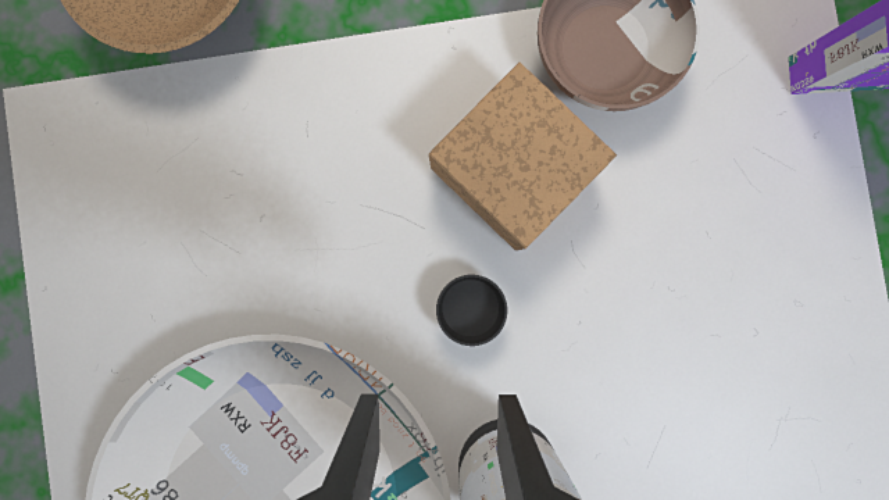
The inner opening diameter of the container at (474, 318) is 1.4 in.
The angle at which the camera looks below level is 88 deg.
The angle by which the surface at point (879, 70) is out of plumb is 0 deg.
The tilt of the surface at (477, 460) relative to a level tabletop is 90 deg.
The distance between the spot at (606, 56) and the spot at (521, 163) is 3.6 in.
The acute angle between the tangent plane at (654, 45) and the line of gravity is 63 deg.
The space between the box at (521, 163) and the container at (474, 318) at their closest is 0.8 in.
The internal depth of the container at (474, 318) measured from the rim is 0.5 in.
